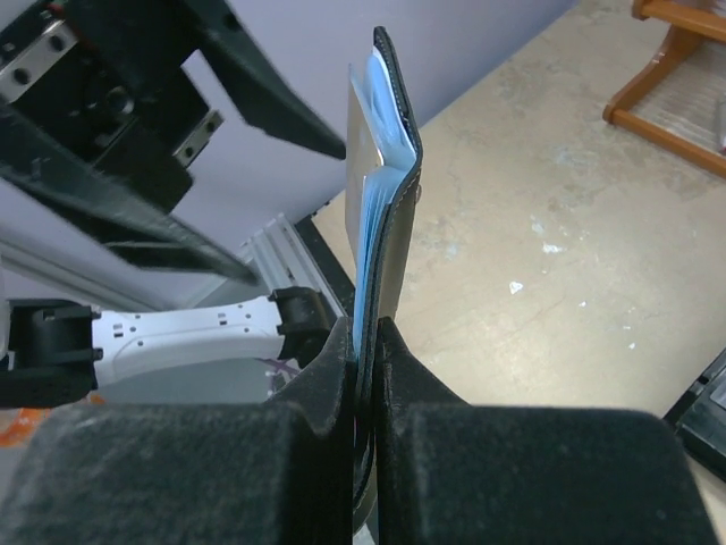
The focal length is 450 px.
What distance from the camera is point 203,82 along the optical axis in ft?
1.937

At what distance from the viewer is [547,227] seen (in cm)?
60.6

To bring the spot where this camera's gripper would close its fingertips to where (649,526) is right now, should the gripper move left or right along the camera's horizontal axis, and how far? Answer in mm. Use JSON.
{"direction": "right", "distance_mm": 20}

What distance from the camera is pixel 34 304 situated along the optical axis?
0.427 metres

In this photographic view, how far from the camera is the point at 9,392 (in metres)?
0.385

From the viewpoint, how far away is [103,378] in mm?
439

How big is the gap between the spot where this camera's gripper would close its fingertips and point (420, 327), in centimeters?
48.3

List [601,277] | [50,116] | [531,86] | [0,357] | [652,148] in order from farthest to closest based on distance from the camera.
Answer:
[531,86] → [652,148] → [601,277] → [0,357] → [50,116]

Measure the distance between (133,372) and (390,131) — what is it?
0.428 metres

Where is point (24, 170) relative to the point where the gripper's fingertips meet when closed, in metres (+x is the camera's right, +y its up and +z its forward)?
(-0.130, 0.057, 0.017)

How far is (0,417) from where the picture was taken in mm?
664

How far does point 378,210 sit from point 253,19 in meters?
0.562

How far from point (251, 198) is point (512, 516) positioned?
2.561 ft

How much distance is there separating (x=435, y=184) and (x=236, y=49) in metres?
0.535

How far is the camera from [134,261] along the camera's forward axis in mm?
226

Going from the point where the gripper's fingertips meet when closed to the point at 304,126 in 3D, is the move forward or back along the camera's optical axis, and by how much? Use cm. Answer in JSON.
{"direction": "forward", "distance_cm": 7.7}

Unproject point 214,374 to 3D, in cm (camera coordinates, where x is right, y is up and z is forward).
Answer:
(-25.7, -15.8, 73.5)

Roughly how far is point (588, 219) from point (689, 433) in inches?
11.12

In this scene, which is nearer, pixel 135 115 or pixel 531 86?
pixel 135 115

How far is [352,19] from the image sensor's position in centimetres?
62.0

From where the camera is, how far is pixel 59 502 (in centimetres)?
3.1

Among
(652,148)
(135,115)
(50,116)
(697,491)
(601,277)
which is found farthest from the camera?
(652,148)

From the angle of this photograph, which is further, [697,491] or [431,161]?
[431,161]

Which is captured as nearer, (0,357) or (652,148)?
(0,357)

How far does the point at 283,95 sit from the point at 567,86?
62.0cm

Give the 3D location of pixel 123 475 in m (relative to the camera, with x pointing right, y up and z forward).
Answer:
(-0.018, -0.014, 0.032)

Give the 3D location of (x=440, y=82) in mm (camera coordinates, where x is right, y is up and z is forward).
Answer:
(119, 333, 753)
